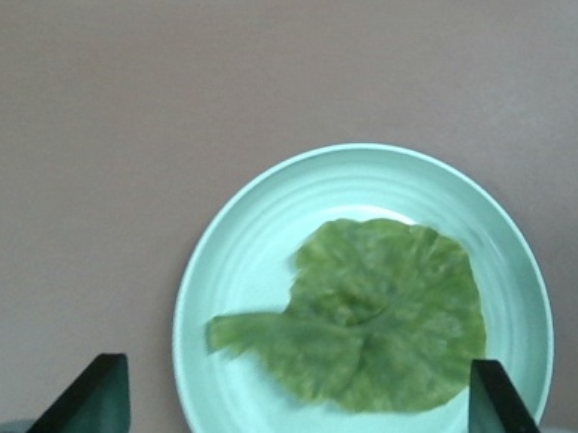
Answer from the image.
the lettuce at (369,317) side relative to gripper (left/right): right
